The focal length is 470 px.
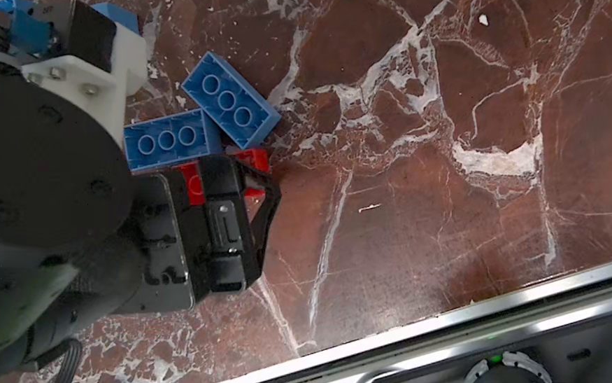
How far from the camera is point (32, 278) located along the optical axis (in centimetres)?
15.0

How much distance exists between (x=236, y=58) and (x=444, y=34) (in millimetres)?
157

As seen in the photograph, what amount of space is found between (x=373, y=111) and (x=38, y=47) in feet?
0.634

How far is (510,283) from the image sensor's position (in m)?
0.316

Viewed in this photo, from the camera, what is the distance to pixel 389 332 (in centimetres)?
35.3

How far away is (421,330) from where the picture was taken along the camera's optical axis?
34.7cm

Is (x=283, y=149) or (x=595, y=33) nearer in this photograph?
(x=595, y=33)

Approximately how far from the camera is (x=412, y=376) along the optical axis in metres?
0.336

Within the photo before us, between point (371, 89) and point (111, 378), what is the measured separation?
295 millimetres

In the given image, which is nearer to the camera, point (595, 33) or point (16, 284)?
point (16, 284)

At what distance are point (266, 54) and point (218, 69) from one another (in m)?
0.036

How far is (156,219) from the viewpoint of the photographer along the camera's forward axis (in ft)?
0.822

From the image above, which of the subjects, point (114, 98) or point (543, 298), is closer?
point (114, 98)

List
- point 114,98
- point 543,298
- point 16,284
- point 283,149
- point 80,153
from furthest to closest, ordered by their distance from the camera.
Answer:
point 283,149 > point 543,298 > point 114,98 > point 80,153 > point 16,284

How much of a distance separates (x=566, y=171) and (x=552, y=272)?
6.7 centimetres

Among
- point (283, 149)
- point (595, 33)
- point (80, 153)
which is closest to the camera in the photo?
point (80, 153)

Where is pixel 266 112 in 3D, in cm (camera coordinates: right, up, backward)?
(-2.5, 5.4, -35.5)

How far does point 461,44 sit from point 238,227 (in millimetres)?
190

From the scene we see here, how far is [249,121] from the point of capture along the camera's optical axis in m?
0.349

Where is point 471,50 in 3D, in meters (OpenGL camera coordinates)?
(0.117, 0.093, -0.313)

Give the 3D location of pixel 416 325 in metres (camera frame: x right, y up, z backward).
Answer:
(0.083, -0.092, -0.345)

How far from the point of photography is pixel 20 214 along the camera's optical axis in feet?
0.482

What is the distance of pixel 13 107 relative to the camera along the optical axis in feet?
0.533
